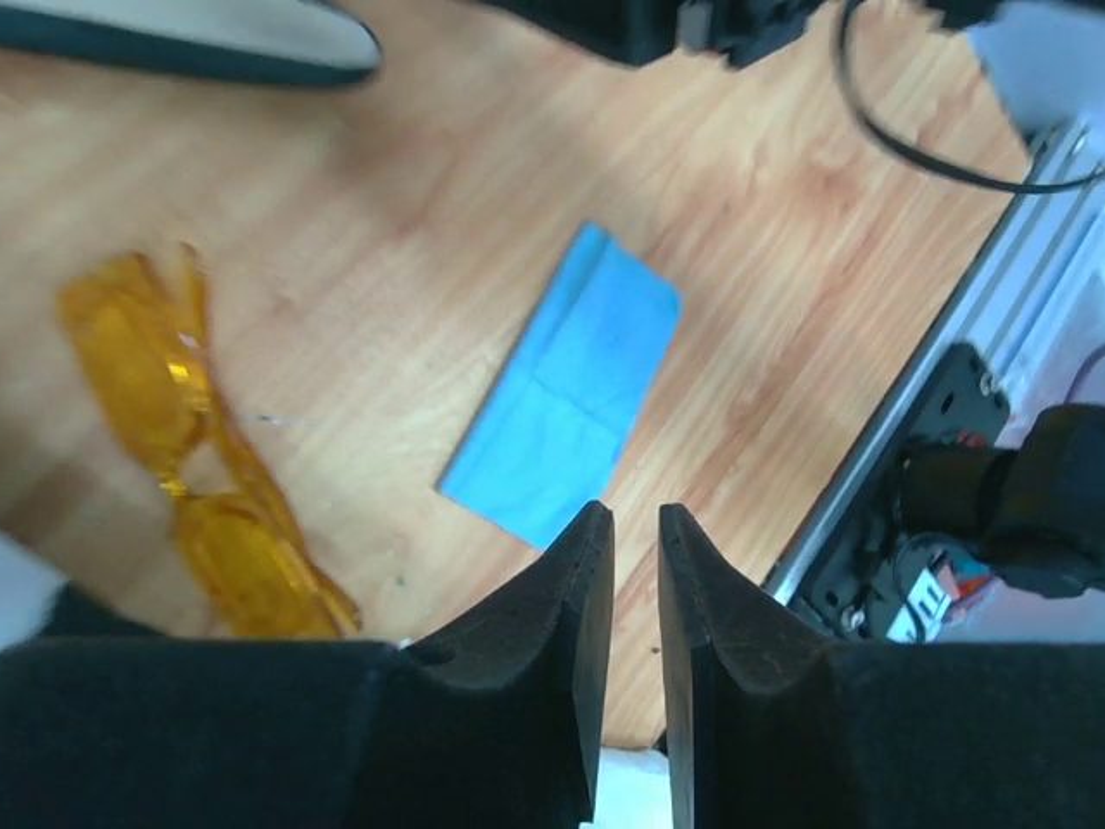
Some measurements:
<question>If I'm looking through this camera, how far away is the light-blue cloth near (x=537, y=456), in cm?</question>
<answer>32.6 cm</answer>
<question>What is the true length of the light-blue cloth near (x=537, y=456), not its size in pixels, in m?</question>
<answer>0.136 m</answer>
